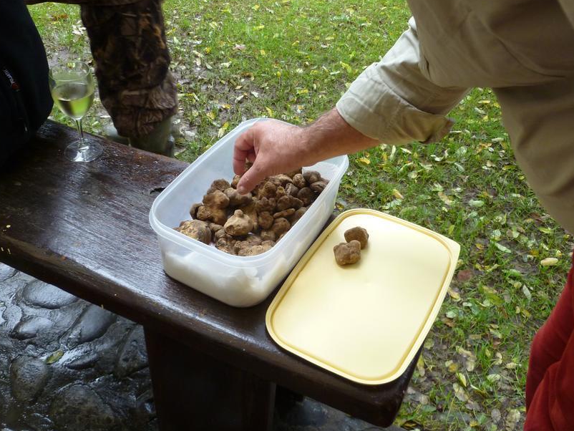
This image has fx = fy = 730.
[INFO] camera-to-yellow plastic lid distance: 92.4 cm
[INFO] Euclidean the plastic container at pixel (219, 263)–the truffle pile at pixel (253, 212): 14.5 cm
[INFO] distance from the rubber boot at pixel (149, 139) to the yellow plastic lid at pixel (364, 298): 95.4 cm
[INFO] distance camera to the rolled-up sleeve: 89.4 cm
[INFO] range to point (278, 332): 88.7 cm
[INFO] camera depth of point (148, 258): 100.1 cm
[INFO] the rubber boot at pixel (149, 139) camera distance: 173.9 cm
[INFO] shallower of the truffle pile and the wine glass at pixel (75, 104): The truffle pile
